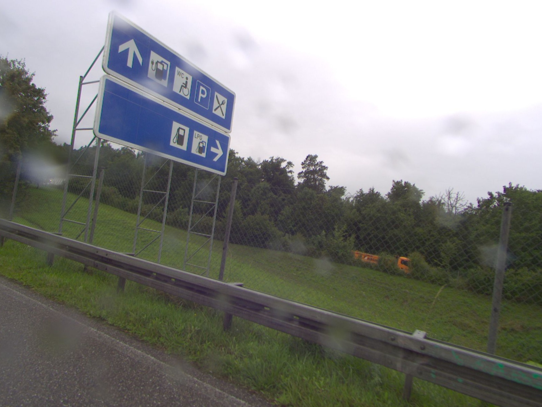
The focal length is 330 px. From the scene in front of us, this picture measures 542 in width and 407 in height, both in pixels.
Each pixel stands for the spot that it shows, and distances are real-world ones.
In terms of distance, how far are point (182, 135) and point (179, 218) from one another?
51381mm

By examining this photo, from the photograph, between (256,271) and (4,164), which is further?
(256,271)

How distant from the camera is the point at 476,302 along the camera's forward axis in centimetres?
3294

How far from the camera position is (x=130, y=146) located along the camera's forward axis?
25.2 feet

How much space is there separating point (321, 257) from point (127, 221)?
1282 inches

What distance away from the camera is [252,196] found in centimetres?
7903

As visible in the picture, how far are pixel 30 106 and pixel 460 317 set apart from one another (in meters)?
38.8

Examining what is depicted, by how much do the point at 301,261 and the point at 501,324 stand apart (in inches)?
831

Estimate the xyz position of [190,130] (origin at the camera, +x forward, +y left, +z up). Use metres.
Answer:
(9.02, 2.19, 1.90)

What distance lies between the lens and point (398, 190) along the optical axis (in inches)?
2769

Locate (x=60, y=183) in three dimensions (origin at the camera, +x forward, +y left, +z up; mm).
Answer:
(6657, 4280, 388)

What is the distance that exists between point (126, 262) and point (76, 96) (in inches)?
1311

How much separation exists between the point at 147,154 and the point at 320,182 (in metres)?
66.1

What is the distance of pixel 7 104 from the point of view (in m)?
20.4

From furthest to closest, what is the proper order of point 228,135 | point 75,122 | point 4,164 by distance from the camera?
point 4,164, point 228,135, point 75,122

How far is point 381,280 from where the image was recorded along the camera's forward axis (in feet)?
124

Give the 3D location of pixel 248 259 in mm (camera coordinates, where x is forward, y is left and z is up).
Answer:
(43186, 3001, -7058)

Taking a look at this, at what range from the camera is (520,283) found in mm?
32861

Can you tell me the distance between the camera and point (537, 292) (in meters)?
32.2

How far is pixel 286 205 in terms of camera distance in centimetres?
6842

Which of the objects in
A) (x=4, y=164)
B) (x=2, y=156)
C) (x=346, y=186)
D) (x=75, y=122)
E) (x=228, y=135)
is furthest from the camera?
(x=346, y=186)

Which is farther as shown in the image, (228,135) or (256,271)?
(256,271)

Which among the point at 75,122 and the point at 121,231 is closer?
the point at 75,122
